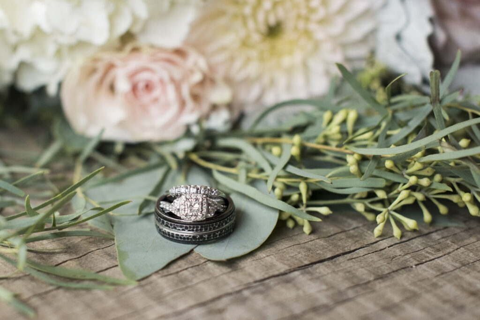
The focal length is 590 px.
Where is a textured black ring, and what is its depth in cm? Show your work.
Location: (194, 227)
Opposite edges: (156, 224), (234, 224)
Apparent size = 234 − 156 = 78 px
Real size ≈ 2.2 cm
Depth = focal length × real size / apparent size = 590 × 2.2 / 78 = 16.6 cm
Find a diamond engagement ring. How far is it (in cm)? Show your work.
Location: (194, 202)
Opposite edges: (160, 202), (222, 203)
Apparent size = √((222 − 160)² + (203 − 202)²) = 62 px
Real size ≈ 1.8 cm
Depth = focal length × real size / apparent size = 590 × 1.8 / 62 = 17.1 cm
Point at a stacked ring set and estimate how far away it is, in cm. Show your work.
Location: (194, 214)
Opposite edges: (155, 214), (235, 215)
Apparent size = √((235 − 155)² + (215 − 214)²) = 80 px
Real size ≈ 2.3 cm
Depth = focal length × real size / apparent size = 590 × 2.3 / 80 = 17.0 cm
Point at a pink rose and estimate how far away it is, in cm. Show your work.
Location: (140, 93)
Opposite edges: (62, 100), (225, 86)
Apparent size = √((225 − 62)² + (100 − 86)²) = 164 px
Real size ≈ 6.0 cm
Depth = focal length × real size / apparent size = 590 × 6.0 / 164 = 21.6 cm
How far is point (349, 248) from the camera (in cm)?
16.8
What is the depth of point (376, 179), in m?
0.17
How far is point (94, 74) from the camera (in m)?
0.22
